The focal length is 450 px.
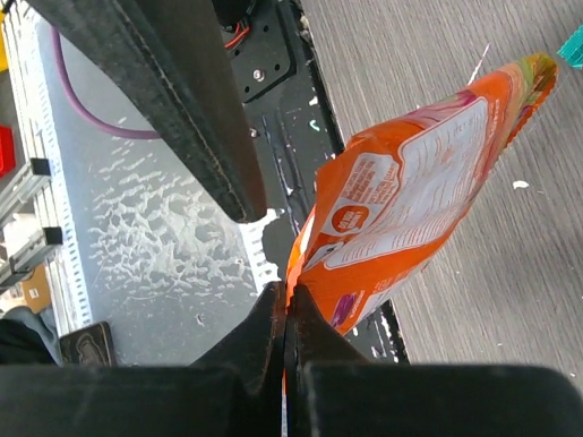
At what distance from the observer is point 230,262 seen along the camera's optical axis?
456 mm

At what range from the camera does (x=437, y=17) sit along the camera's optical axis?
0.322m

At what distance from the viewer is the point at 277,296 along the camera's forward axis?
12.4 centimetres

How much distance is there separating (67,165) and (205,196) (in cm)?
31.9

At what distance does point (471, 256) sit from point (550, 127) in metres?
0.096

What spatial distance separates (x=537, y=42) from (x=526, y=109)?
0.119 meters

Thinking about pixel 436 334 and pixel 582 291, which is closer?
pixel 582 291

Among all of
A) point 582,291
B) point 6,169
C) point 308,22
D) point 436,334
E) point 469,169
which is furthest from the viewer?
point 6,169

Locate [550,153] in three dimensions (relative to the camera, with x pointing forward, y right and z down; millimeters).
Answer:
(278, 162, -41)

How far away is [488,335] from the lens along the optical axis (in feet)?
0.990

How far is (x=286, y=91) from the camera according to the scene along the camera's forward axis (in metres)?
0.408

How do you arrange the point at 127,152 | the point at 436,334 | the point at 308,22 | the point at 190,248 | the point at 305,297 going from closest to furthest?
the point at 305,297, the point at 436,334, the point at 308,22, the point at 190,248, the point at 127,152

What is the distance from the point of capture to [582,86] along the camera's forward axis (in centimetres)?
26.7

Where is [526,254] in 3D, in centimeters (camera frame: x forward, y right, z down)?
(28.7, 15.3, 2.3)

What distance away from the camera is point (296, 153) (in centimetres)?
40.4

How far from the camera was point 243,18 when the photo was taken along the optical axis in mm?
422

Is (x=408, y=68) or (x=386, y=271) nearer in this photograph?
(x=386, y=271)

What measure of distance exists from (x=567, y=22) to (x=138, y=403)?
327 mm

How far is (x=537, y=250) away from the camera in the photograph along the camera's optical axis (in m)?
0.283

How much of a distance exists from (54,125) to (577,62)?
69.7 centimetres

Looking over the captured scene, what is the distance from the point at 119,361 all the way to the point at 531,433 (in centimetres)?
64.5

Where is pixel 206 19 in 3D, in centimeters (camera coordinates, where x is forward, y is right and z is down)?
(8.8, -1.7, -3.9)
